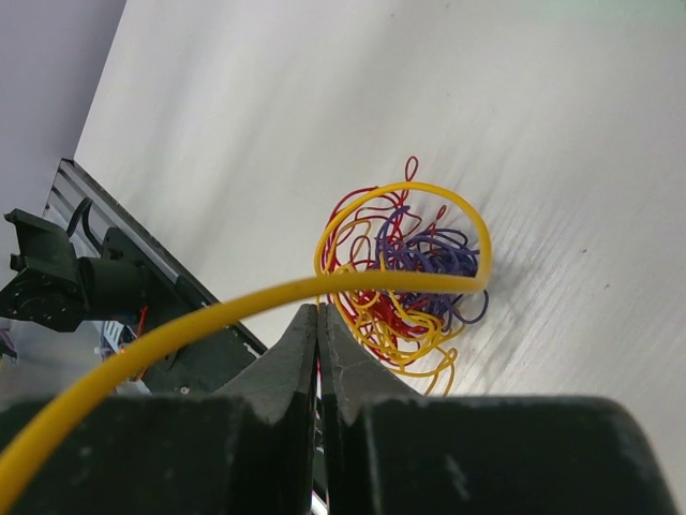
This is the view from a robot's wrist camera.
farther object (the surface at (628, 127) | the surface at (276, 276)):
The surface at (276, 276).
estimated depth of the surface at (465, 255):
28.1 cm.
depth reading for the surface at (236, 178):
41.9 cm.
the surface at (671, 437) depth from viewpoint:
21.8 cm.
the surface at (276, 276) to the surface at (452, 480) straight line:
35.0 cm.
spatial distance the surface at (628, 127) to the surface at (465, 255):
10.5 cm.
